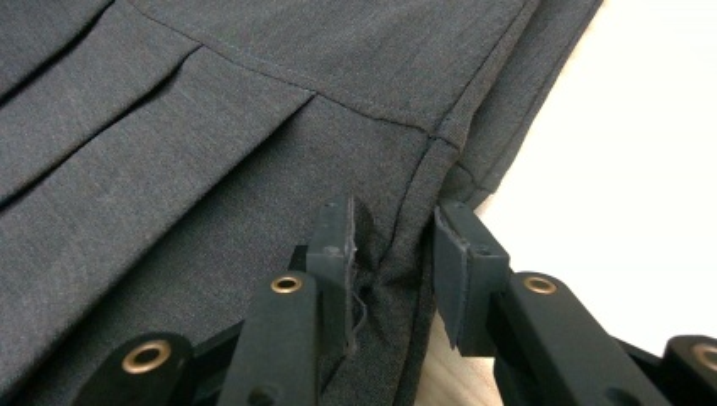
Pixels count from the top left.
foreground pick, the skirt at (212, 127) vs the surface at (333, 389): surface at (333, 389)
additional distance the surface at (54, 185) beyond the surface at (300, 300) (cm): 9.2
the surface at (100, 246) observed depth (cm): 13.0
